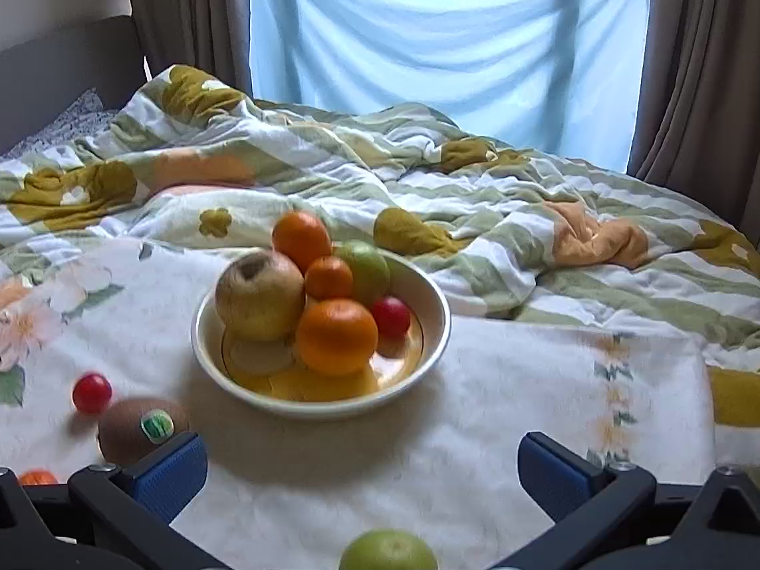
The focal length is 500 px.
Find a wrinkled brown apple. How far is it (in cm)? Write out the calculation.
Position in the image: (260, 287)
Endpoints: (215, 295), (304, 295)
Apparent span = 304 − 215 = 89 px
Physical span ≈ 6.6 cm
Depth = focal length × physical span ÷ apparent span = 500 × 6.6 ÷ 89 = 37.1 cm
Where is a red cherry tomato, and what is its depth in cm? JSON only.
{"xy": [91, 395], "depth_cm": 32.5}
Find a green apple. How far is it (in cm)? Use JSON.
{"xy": [379, 551], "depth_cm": 22.0}
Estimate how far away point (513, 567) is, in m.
0.061
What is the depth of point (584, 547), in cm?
6.3
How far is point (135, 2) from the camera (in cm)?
136.6
